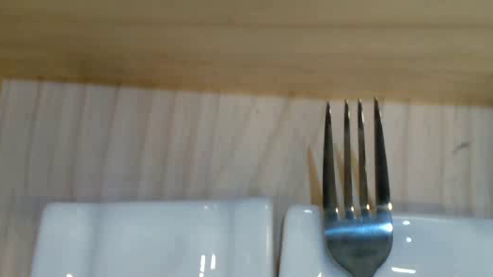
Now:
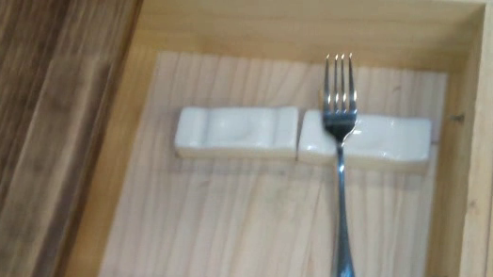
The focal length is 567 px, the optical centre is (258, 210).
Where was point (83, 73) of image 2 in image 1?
out of view
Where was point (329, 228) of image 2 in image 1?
out of view
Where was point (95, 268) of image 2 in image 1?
out of view
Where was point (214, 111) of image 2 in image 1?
[109, 209]
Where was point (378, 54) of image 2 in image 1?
[427, 83]
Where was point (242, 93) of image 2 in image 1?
[163, 163]
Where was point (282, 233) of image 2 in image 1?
out of view
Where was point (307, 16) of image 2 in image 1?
[279, 21]
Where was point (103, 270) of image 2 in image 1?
out of view
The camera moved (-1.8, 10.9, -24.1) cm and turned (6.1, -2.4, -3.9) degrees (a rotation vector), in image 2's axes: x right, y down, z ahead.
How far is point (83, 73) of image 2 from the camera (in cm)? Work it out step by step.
Same point in image 1: out of view, so can't triangulate
Estimated depth ≈ 41.0 cm
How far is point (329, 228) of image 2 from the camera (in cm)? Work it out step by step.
Same point in image 1: out of view, so can't triangulate
Estimated depth ≈ 45.9 cm
